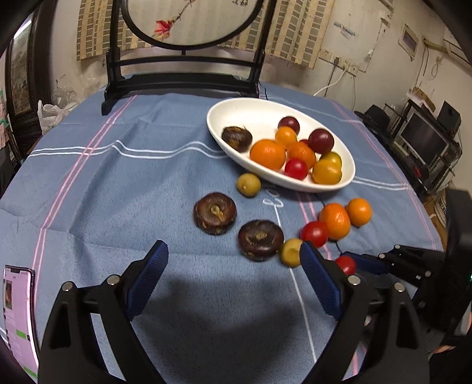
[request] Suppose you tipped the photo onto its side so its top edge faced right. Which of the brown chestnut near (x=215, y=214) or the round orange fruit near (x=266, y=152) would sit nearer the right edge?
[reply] The round orange fruit.
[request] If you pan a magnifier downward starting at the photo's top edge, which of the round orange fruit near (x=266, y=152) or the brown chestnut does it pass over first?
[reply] The round orange fruit.
